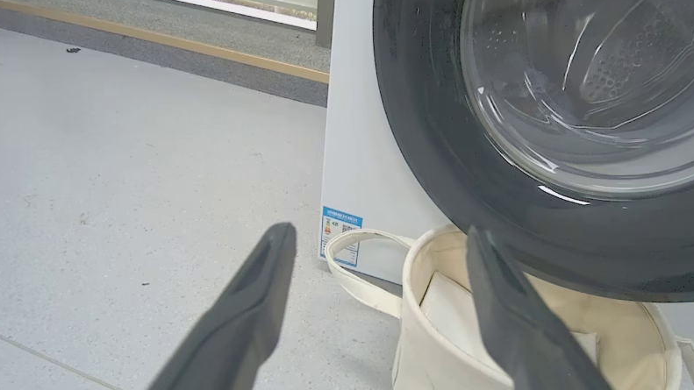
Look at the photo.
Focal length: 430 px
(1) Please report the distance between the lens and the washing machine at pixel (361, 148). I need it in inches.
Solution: 23.9
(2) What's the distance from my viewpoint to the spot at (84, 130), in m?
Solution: 1.191
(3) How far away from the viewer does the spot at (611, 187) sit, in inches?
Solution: 18.6
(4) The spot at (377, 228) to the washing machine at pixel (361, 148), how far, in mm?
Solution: 139
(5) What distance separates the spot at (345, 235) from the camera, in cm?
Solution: 58.2
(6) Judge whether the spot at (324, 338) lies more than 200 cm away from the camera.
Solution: no
